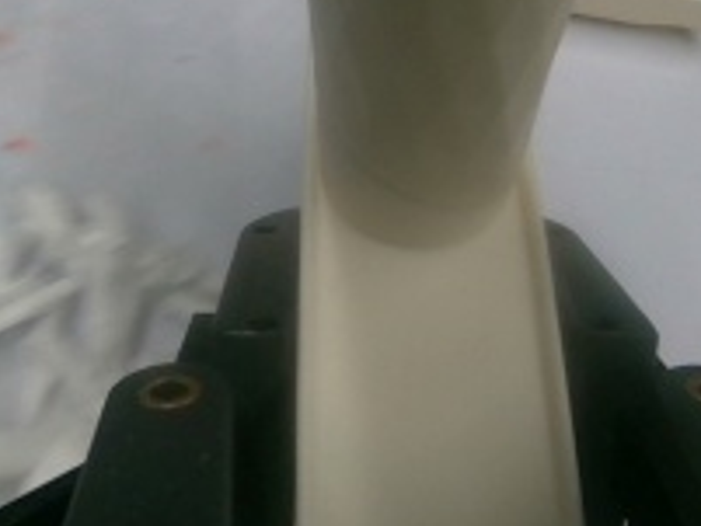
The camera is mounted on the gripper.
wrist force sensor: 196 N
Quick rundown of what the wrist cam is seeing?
A cream-coloured piece with a flat face and raised side edges runs up the middle of the view, with a rounded section at the top. Dark gripper parts sit on both sides of it. Behind is a pale surface with a blurry whitish pile on the left.
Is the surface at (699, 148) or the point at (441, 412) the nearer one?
point at (441, 412)
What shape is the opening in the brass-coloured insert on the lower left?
It's a round hole, looking oval from this angle.
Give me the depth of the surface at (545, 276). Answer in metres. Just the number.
0.086
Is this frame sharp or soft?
It's soft and blurry overall, with the background especially out of focus.
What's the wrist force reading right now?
196 N
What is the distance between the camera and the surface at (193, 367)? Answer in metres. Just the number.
0.076
